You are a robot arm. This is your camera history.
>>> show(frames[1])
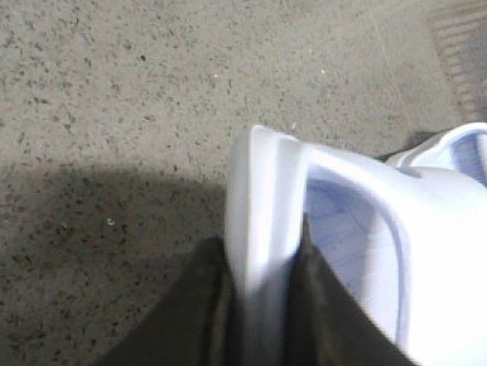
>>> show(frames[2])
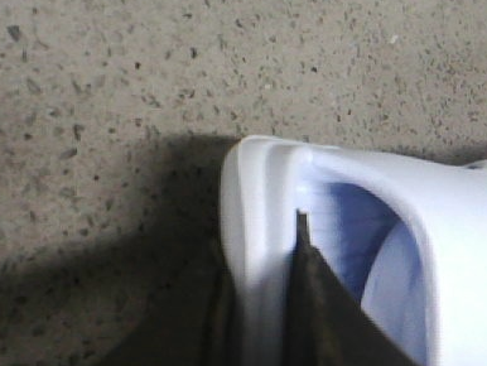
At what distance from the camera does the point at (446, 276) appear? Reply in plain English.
The z-distance from the camera to the point at (446, 276) is 15.2 centimeters.
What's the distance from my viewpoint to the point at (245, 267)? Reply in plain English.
The point at (245, 267) sits 11.7 centimeters from the camera.
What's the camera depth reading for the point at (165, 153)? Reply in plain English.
The point at (165, 153) sits 15.0 centimeters from the camera.
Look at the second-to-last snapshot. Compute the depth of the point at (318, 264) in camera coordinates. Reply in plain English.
The distance between the lens and the point at (318, 264) is 11.2 centimeters.
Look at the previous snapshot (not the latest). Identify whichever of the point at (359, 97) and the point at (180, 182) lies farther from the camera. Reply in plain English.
For the point at (359, 97) versus the point at (180, 182), the deeper object is the point at (359, 97).
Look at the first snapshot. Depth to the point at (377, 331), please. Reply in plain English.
As far as I can tell, the point at (377, 331) is 9.0 centimeters from the camera.
